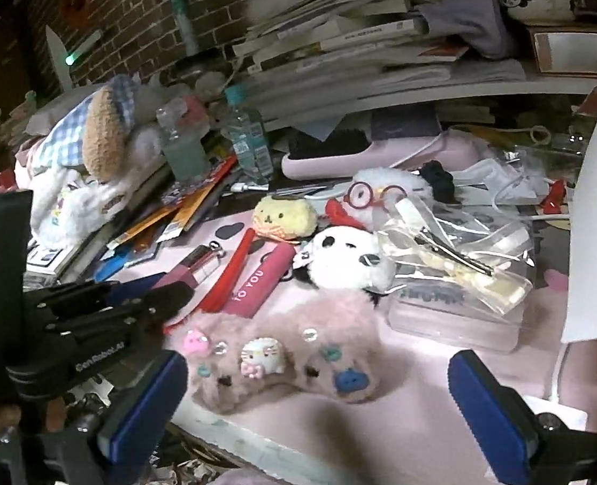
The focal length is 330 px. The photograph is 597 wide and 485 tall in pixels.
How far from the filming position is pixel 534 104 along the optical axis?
289mm

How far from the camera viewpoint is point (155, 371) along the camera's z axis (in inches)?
3.55

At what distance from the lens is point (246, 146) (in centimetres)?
33.3

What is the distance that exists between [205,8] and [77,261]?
69.7 centimetres

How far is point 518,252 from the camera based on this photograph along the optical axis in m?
0.148

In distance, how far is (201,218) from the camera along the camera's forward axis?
1.102ft

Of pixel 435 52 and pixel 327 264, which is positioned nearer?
pixel 327 264

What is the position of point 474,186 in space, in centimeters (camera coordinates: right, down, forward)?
(15.2, -5.1, 25.4)

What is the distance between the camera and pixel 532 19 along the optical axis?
0.213m

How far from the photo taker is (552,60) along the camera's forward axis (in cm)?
20.0

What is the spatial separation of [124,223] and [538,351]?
0.405 meters

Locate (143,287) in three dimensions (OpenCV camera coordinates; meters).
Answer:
(-0.113, 0.032, 0.218)

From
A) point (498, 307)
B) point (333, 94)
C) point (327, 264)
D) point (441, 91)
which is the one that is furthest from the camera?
point (333, 94)

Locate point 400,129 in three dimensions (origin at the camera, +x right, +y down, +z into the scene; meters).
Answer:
(0.107, -0.121, 0.321)

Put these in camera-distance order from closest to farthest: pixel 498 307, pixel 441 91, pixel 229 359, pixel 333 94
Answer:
pixel 498 307 → pixel 229 359 → pixel 441 91 → pixel 333 94

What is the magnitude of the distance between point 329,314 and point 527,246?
0.378ft

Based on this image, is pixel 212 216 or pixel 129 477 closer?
pixel 129 477

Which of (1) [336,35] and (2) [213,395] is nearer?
(2) [213,395]

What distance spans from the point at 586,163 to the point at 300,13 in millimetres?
353

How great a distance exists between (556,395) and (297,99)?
0.362 meters

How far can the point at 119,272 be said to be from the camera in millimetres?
302

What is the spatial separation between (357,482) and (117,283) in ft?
0.690

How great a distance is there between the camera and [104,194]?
1.007 feet
